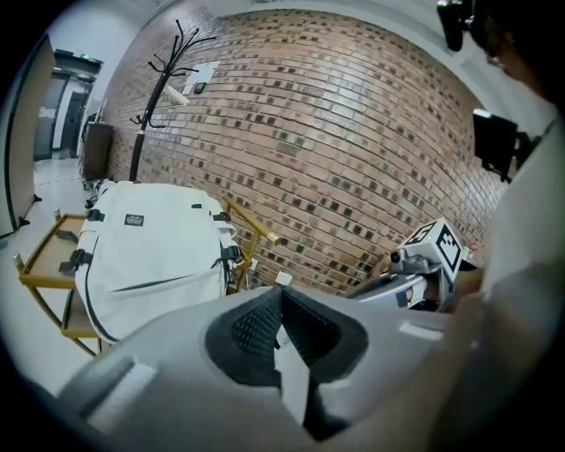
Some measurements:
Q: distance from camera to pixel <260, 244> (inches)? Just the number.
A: 31.5
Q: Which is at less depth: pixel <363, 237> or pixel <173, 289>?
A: pixel <173, 289>
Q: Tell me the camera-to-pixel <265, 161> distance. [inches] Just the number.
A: 26.7
